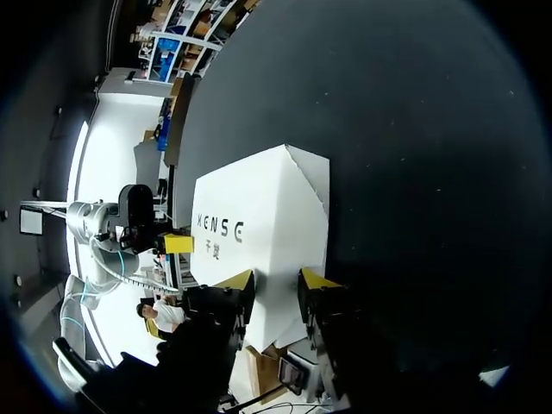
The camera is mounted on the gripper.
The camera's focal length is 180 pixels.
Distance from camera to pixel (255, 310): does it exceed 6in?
Nope.
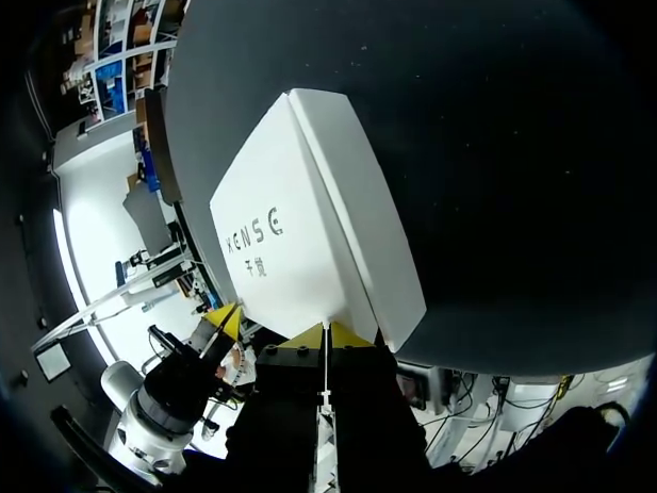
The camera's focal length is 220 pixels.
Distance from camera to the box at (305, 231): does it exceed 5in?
Nope.
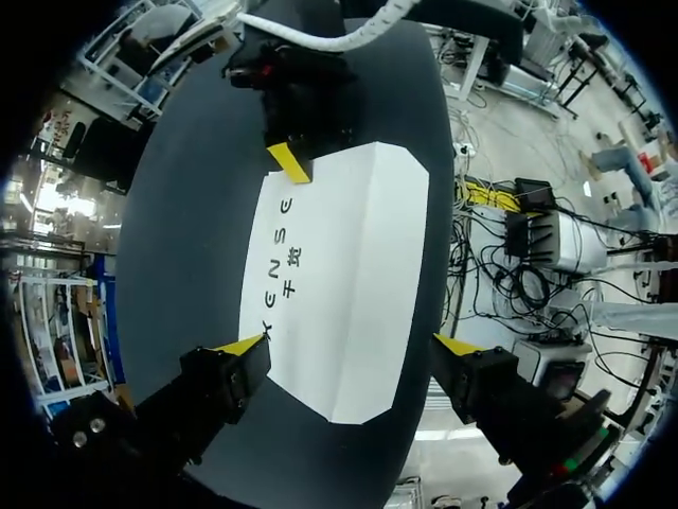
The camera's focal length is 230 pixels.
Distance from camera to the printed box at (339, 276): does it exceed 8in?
Nope.
